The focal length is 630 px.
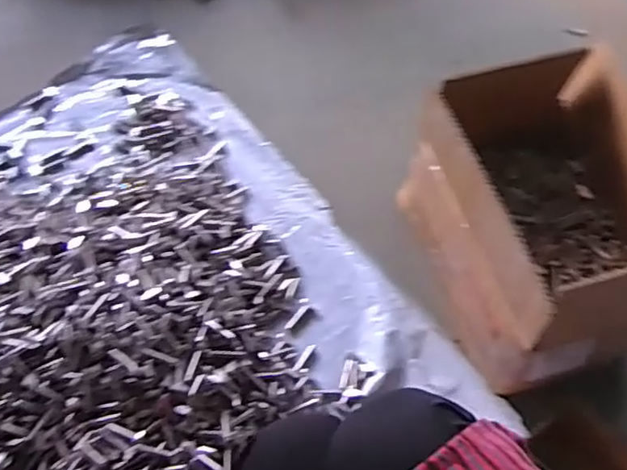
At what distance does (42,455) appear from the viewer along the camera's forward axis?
0.747 m

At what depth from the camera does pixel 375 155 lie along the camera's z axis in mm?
1051

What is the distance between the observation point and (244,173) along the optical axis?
1057 mm

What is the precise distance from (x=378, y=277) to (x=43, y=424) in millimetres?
504

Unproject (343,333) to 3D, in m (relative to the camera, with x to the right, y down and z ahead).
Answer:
(0.043, 0.144, 0.903)

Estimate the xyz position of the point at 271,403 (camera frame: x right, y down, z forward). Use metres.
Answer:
(-0.056, 0.227, 0.822)

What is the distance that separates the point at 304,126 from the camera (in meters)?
1.101

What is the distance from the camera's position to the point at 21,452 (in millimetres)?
744

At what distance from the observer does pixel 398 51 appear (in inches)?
44.98

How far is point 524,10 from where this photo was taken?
51.30 inches

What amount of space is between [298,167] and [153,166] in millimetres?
239

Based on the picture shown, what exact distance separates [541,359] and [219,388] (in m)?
0.403

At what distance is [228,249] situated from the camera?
0.935 metres

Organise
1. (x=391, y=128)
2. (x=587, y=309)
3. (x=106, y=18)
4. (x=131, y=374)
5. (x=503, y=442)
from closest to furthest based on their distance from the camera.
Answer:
(x=503, y=442), (x=587, y=309), (x=131, y=374), (x=391, y=128), (x=106, y=18)

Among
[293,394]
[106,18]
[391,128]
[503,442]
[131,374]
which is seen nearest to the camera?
[503,442]

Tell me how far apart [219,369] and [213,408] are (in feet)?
0.165

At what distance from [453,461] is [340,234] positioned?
2.178ft

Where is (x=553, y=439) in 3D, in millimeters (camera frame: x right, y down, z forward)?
(311, 267, 796)

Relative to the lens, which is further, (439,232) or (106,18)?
(106,18)

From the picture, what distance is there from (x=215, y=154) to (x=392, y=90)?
32.2 cm

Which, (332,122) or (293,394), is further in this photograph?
(332,122)

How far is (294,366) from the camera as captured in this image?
865 mm

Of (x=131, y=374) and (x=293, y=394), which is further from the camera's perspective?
(x=293, y=394)
